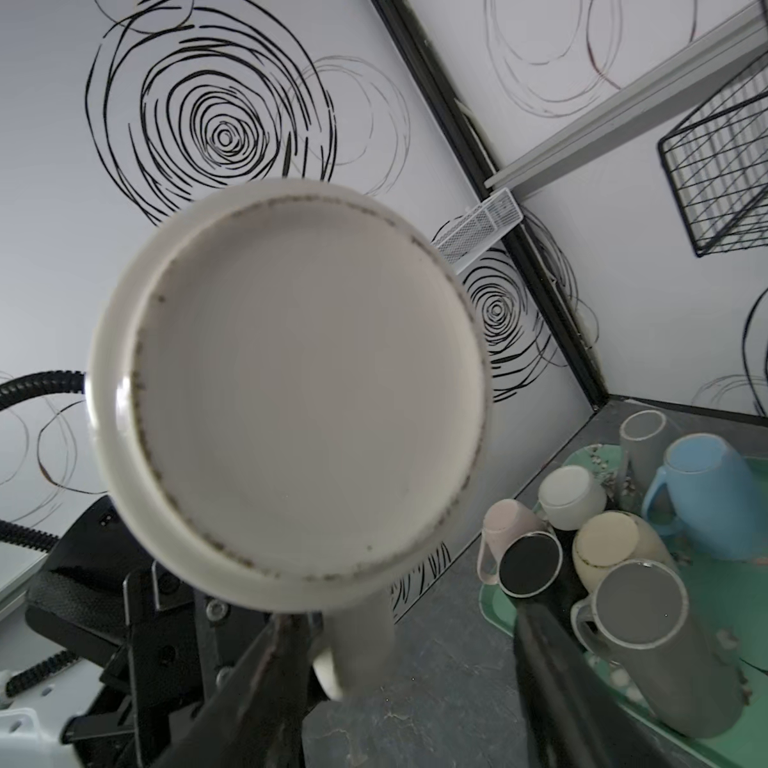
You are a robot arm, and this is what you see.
**If I flick the cream mug located at [618, 537] sideways toward whichever left-or-right border of the image is closest, does it go left or right?**
Right

**Gripper shoves the black mug located at [537, 574] sideways, camera view: which way does it go, left or right?**
Right

